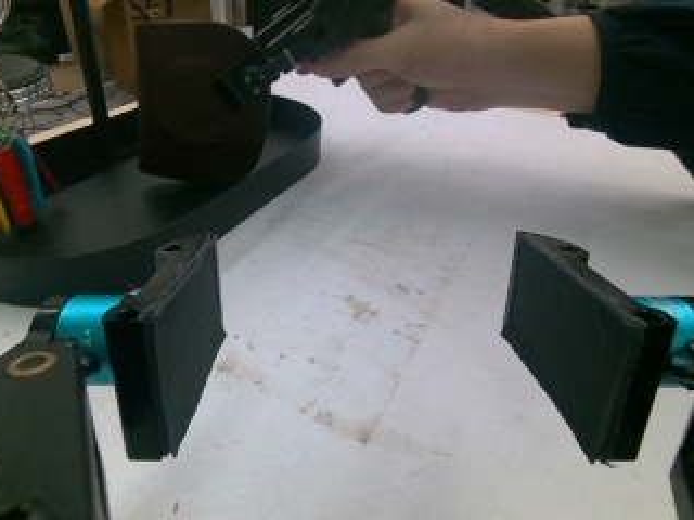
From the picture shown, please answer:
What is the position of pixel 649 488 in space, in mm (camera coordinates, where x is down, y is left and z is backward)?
(85, -113, -180)

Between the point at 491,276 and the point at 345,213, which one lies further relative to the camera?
the point at 345,213

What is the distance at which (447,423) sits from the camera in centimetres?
19.6

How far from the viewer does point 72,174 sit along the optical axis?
1.121 ft

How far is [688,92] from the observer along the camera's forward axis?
311mm

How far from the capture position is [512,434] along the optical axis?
0.194m

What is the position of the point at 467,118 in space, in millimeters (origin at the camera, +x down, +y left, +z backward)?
(-154, -130, -517)

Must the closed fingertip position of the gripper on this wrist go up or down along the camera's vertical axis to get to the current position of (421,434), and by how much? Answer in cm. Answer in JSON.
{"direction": "down", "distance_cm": 6.3}

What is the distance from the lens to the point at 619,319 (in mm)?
76

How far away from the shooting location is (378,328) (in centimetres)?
23.8

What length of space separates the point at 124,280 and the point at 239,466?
0.122m

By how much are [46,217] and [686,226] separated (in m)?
0.444

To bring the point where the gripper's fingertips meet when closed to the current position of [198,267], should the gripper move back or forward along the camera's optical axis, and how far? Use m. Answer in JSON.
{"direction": "back", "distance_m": 0.021}

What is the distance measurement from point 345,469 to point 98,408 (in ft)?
0.339

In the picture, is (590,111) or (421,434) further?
(590,111)

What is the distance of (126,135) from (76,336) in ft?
1.178

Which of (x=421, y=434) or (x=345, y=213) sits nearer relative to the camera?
(x=421, y=434)

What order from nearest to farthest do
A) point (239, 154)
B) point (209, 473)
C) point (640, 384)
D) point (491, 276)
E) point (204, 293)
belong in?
point (640, 384), point (204, 293), point (209, 473), point (491, 276), point (239, 154)

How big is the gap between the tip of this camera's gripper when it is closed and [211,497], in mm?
104

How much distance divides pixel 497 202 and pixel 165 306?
12.58 inches

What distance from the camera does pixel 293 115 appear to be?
0.433 meters

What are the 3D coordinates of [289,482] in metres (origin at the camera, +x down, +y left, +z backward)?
(0.081, 0.021, -0.169)

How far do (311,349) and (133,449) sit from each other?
0.150 meters

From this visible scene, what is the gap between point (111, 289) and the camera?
23.9 cm

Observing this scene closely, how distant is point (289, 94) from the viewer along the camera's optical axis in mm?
548

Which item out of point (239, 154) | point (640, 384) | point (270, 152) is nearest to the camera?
point (640, 384)

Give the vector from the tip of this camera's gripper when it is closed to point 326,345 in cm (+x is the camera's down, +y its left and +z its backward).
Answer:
(3.4, 1.4, -11.2)
